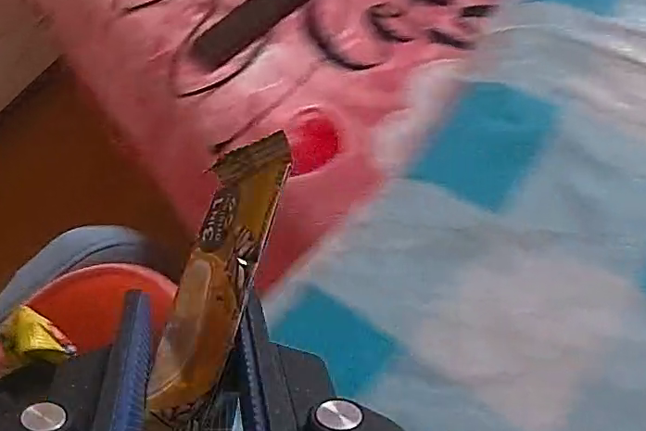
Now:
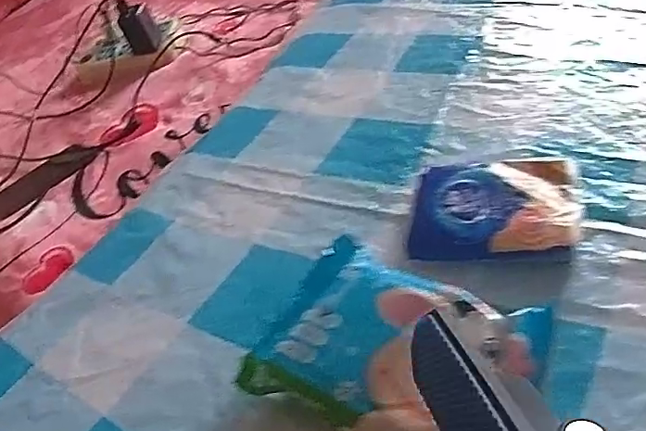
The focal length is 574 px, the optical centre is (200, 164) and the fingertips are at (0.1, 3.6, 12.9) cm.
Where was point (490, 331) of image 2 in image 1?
out of view
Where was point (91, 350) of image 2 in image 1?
[495, 328]
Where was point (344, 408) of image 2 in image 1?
out of view
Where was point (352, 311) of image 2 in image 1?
out of view
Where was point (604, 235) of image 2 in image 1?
out of view
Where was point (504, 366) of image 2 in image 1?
out of view
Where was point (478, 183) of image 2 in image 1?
out of view
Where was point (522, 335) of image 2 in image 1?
out of view
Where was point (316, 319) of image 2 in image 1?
out of view
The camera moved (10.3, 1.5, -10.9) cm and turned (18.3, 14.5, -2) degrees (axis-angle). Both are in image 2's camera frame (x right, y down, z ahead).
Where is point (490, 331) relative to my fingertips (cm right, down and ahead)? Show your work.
Same point in image 1: out of view, so can't triangulate
Depth by eye ≈ 15.6 cm
Right of the camera ≈ 9.0 cm
Down from the camera ≈ 5.2 cm
From the fingertips = (right, down, depth) - fingertips = (9.0, 5.2, 15.6) - (0.1, 3.6, 12.9) = (8.9, 1.6, 2.7) cm
Between the fingers? no
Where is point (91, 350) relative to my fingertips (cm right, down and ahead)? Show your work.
Same point in image 1: (495, 328)
Lens distortion: too large to triangulate
Depth by eye ≈ 25.9 cm
Right of the camera ≈ -5.2 cm
Down from the camera ≈ 8.9 cm
From the fingertips = (right, down, depth) - fingertips = (-5.2, 8.9, 25.9) - (0.1, 3.6, 12.9) = (-5.3, 5.3, 13.0) cm
Between the fingers? no
